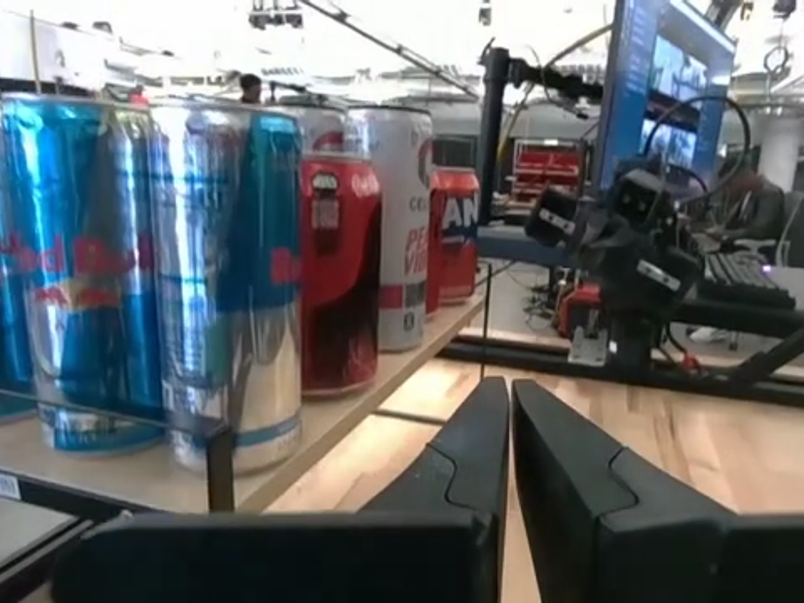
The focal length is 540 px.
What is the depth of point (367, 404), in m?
0.290
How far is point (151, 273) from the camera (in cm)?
21.4
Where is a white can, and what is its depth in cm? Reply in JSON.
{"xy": [391, 131], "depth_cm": 32.4}
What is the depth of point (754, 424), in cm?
62.8
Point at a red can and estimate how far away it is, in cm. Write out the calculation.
Pixel: (342, 190)
Opposite edges: (341, 154), (341, 392)
Span in the image = 392 - 154 = 238 px
Real span ≈ 11.8 cm
Depth = focal length × real span / span in the image = 540 × 11.8 / 238 = 26.8 cm
